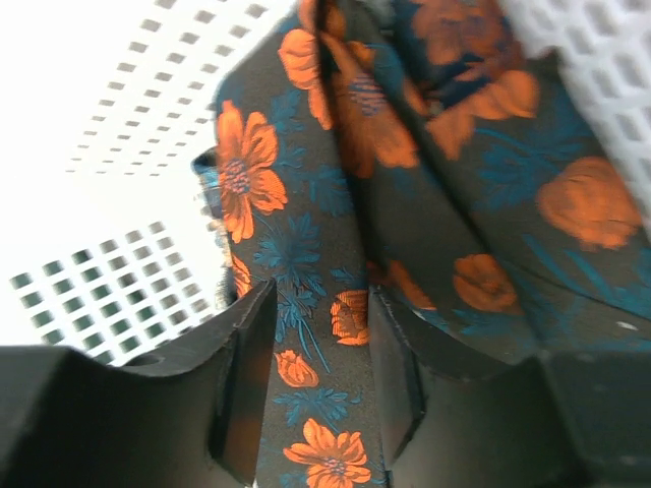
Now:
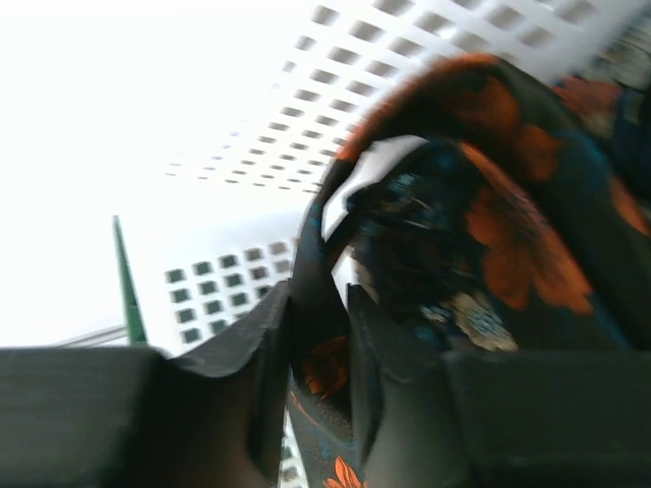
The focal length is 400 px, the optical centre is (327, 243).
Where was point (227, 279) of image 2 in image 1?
[85, 274]
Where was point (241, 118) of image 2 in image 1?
[70, 98]
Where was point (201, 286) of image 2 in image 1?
[57, 286]
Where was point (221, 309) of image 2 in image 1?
[81, 305]
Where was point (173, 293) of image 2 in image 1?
[25, 298]
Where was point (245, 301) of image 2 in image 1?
[108, 293]
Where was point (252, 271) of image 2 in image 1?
[112, 263]
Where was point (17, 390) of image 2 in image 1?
on the gripper
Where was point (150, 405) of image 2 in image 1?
on the gripper
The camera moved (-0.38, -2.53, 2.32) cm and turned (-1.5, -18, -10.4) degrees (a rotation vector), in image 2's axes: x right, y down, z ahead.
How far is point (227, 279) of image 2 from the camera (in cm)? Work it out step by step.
Same point in image 1: (85, 274)
Lens distortion: small
With the camera's turn undone = (85, 274) rotated by (1.5, 18, 10.4) degrees = (232, 232)
Parallax in y = 232 − 279 = -47 px
Pixels from centre = 232 − 243 = -11 px
Depth = (focal length × move down − pixels from centre × move ahead) ÷ parallax = (400 × (-2.53) − (-11) × 2.32) ÷ (-47) = (-1012 − (-25.52)) ÷ (-47) = -986.48 ÷ (-47) = 21.0 cm
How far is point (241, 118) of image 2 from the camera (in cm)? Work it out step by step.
Same point in image 1: (70, 98)
Lens distortion: small
With the camera's turn undone = (70, 98) rotated by (1.5, 18, 10.4) degrees = (246, 76)
Parallax in y = 76 − 118 = -42 px
Pixels from centre = 76 − 243 = -167 px
Depth = (focal length × move down − pixels from centre × move ahead) ÷ parallax = (400 × (-2.53) − (-167) × 2.32) ÷ (-42) = (-1012 − (-387.44)) ÷ (-42) = -624.56 ÷ (-42) = 14.9 cm
